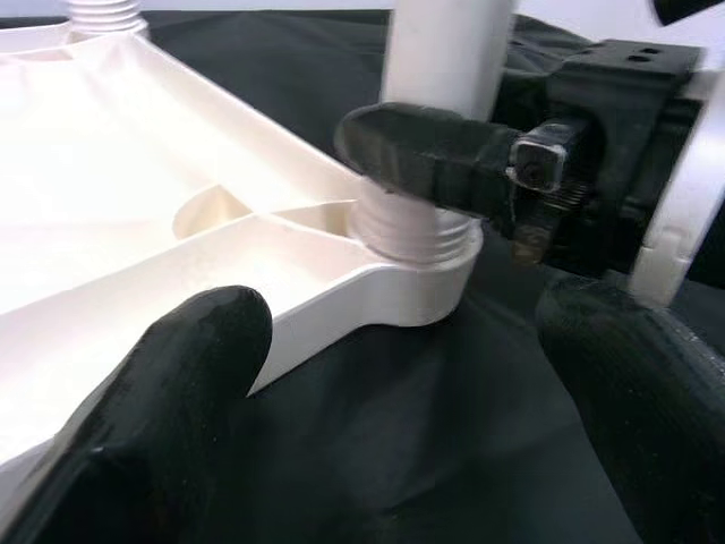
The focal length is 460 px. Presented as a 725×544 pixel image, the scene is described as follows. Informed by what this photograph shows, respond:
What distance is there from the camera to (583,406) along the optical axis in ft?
0.260

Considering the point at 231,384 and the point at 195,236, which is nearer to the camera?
the point at 231,384

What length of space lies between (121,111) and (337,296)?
19.7 centimetres

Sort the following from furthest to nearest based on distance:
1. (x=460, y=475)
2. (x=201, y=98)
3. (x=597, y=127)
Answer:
(x=201, y=98) > (x=460, y=475) > (x=597, y=127)

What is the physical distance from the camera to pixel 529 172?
9.8 centimetres

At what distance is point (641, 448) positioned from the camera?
0.214 ft

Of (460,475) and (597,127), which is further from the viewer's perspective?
(460,475)

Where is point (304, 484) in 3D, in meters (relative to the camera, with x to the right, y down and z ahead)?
(-0.018, 0.061, 0.131)

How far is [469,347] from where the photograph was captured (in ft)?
0.577

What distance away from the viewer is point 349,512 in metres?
0.126

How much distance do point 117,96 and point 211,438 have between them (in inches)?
10.55

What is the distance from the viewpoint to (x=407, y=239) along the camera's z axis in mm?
156

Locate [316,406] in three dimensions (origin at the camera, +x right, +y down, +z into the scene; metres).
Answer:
(-0.017, 0.044, 0.149)

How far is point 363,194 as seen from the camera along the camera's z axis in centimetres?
15.9

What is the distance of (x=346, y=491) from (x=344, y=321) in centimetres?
5.6

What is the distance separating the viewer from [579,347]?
0.260 ft

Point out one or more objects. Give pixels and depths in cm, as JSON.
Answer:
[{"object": "corner socket", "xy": [414, 244], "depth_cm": 15.7}]

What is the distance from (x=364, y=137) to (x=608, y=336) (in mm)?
81
